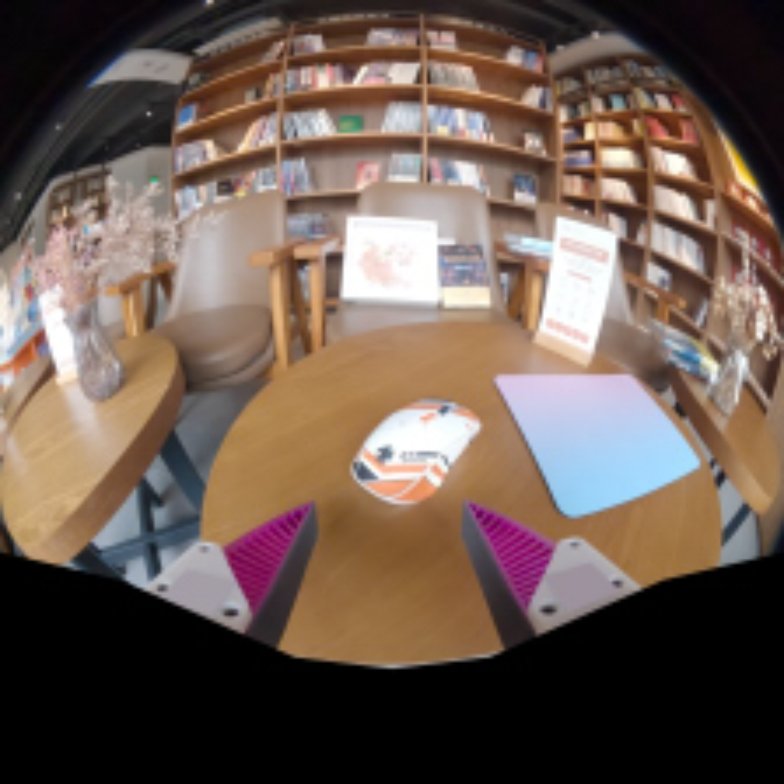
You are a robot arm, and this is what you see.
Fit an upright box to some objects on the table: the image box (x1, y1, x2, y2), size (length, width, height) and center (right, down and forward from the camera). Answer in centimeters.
white orange computer mouse: [350, 399, 480, 504], [10.7, 5.8, 4.0], [2.2, 4.5, 24.3] cm

